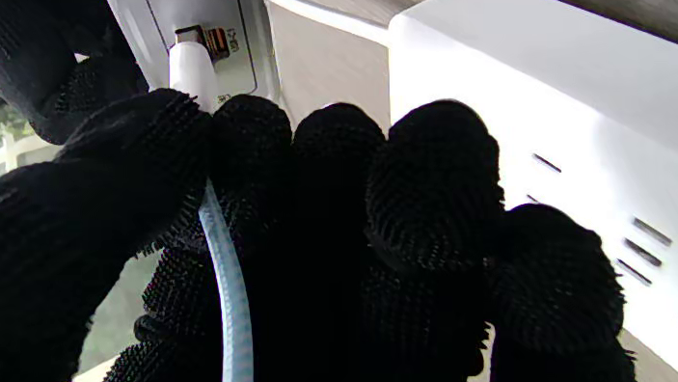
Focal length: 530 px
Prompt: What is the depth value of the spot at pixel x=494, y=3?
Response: The depth is 13.8 centimeters.

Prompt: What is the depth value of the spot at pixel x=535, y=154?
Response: The depth is 12.1 centimeters.

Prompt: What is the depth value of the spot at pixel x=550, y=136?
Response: The depth is 11.6 centimeters.

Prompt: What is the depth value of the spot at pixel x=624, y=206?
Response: The depth is 10.8 centimeters.

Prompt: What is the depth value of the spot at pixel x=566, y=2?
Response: The depth is 13.6 centimeters.

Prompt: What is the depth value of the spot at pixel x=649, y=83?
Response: The depth is 11.0 centimeters.

